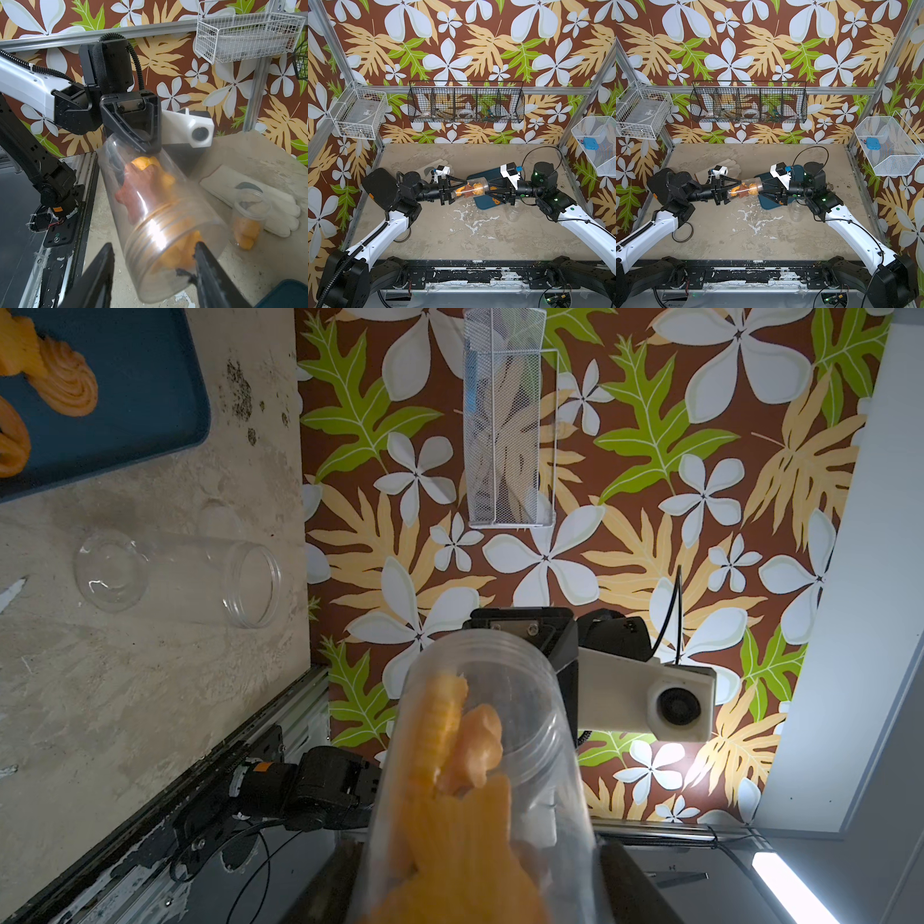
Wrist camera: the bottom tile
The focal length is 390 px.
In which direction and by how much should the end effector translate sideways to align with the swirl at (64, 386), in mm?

left: 268 mm

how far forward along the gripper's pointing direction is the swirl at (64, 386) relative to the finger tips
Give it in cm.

approx. 23 cm

